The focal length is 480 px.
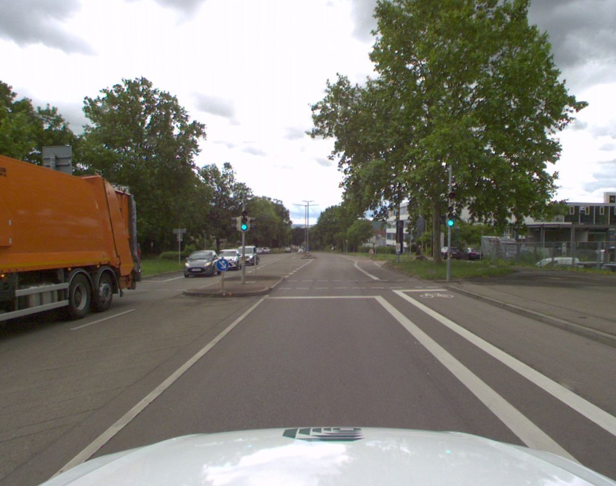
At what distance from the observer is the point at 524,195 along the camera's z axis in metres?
25.2

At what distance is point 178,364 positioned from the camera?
6431mm

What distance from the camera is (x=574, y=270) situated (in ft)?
84.9

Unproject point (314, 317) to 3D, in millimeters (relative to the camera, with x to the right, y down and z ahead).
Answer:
(150, 1595, 10376)

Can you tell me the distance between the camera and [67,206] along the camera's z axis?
1051cm

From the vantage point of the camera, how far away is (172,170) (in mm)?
45807

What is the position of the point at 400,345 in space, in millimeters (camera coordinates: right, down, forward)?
(1413, 1546, 7249)

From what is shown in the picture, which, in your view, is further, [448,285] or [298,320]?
[448,285]

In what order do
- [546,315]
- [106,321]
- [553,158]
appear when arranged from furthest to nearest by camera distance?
[553,158] → [106,321] → [546,315]

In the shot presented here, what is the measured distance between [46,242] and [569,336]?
9847 mm

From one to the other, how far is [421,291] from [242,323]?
8.15 m

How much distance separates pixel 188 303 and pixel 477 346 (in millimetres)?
8624

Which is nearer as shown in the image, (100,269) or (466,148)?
(100,269)

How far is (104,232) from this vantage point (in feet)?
40.4

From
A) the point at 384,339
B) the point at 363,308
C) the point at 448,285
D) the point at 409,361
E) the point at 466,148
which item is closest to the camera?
the point at 409,361

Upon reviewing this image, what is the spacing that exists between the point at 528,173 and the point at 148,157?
30.6 metres

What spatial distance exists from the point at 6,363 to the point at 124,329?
9.21 ft

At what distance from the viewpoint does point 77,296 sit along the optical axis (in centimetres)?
1077

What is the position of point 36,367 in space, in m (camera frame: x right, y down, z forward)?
(-3.59, 1.63, 6.41)

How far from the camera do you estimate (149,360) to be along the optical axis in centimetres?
673

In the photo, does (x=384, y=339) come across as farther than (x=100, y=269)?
No

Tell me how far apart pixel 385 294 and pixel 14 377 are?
36.6 feet

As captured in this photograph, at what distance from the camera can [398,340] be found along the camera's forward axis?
25.4 feet
